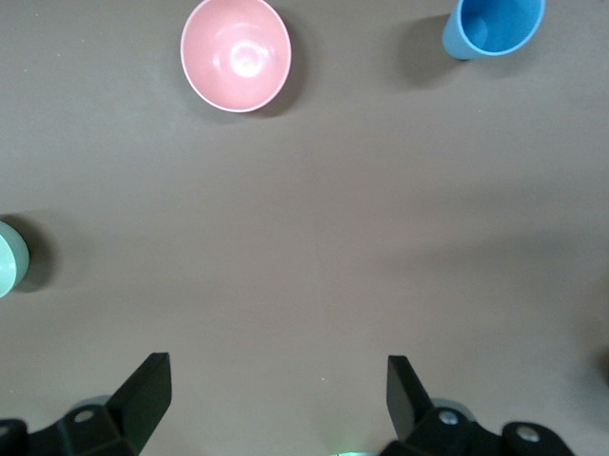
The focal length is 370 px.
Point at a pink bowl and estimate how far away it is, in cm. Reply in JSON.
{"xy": [235, 49], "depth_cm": 48.0}
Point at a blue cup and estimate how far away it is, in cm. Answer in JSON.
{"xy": [482, 28], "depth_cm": 46.0}
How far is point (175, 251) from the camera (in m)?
0.57
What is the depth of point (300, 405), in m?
0.63
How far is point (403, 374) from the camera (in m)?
0.13
